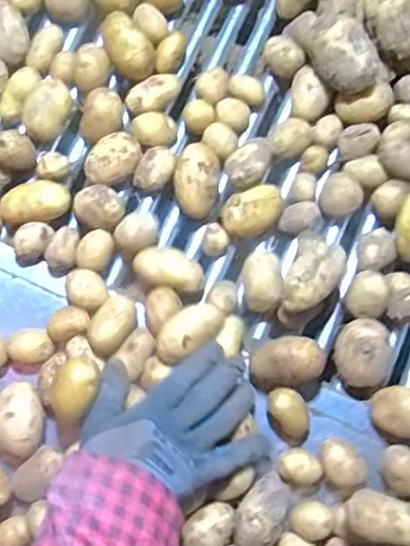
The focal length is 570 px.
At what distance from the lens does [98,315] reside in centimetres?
52.9

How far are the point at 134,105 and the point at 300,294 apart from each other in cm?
25.5

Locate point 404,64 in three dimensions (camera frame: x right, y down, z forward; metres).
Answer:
(0.207, -0.218, 0.607)

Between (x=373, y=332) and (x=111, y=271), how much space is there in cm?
25.8

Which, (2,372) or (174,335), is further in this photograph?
(2,372)

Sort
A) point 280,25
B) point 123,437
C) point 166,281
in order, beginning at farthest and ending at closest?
point 280,25
point 166,281
point 123,437

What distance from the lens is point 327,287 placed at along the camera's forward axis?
52.5cm

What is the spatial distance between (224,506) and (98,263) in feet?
0.843

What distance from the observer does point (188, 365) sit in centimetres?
50.3

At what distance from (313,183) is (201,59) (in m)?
0.187

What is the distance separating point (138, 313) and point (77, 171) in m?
0.165

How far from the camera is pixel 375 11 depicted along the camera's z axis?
56.2 cm

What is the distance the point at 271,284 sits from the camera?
543 millimetres

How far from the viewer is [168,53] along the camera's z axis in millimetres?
594

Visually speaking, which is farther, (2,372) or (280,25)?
(280,25)

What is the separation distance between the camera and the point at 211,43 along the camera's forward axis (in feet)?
2.071

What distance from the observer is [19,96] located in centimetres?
57.8

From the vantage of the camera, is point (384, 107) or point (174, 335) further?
point (384, 107)

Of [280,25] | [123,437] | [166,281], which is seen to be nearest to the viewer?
[123,437]

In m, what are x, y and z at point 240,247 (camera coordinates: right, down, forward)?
(0.036, -0.027, 0.596)

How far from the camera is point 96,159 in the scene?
1.835 feet

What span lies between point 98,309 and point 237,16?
1.178 ft

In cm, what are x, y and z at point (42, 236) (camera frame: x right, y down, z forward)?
(-15.9, -3.6, 55.0)
